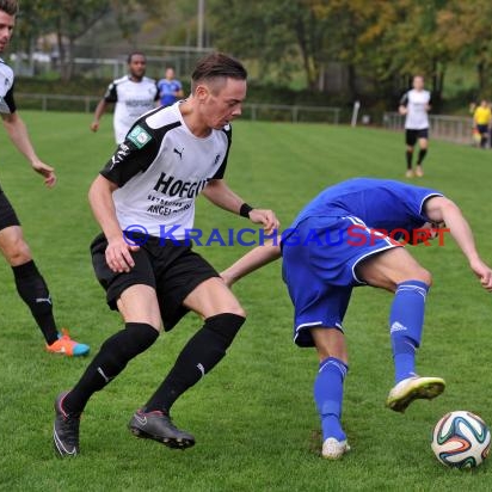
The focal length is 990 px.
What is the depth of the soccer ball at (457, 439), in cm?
438.7
